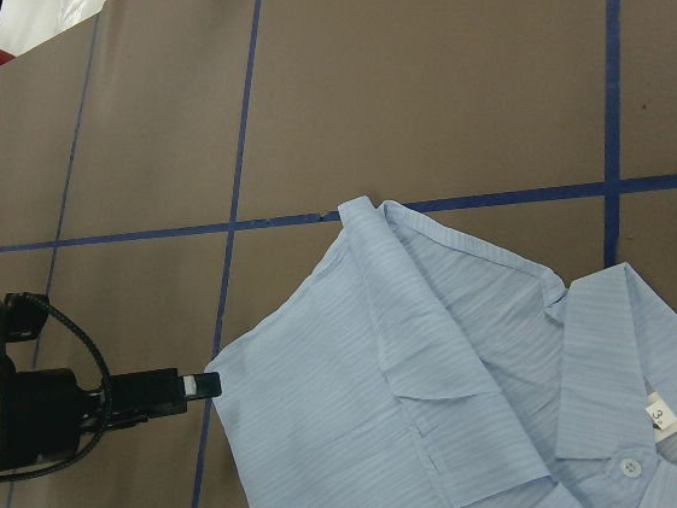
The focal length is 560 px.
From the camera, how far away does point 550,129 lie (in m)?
0.427

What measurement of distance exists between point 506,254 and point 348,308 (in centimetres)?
15.0

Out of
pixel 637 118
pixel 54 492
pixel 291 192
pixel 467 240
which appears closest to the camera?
pixel 637 118

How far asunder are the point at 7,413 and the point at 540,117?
45.3 centimetres

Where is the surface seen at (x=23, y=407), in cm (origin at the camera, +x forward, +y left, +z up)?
(41.1, 23.1, -11.2)

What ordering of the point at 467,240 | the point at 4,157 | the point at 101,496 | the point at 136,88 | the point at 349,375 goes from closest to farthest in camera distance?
1. the point at 467,240
2. the point at 349,375
3. the point at 101,496
4. the point at 136,88
5. the point at 4,157

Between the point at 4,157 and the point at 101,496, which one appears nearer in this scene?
the point at 101,496

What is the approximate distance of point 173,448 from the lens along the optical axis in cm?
60.7

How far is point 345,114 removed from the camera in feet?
1.826

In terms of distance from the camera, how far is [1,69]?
114.9cm

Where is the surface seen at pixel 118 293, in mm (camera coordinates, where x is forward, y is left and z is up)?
(731, 286, -52)

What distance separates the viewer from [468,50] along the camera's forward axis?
1.595 feet

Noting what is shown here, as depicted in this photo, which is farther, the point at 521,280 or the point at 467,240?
the point at 467,240

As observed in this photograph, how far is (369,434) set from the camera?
1.521ft

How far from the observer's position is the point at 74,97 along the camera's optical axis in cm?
92.5

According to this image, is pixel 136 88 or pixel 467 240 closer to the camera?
pixel 467 240

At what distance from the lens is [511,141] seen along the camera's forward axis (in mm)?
445

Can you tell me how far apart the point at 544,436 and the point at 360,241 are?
215mm

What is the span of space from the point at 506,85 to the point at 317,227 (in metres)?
0.214

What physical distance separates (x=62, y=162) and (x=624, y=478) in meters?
0.885

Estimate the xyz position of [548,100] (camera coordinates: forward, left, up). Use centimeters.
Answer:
(43.3, -16.4, 12.0)

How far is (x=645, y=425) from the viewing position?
0.350 meters

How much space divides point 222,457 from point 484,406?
0.287m
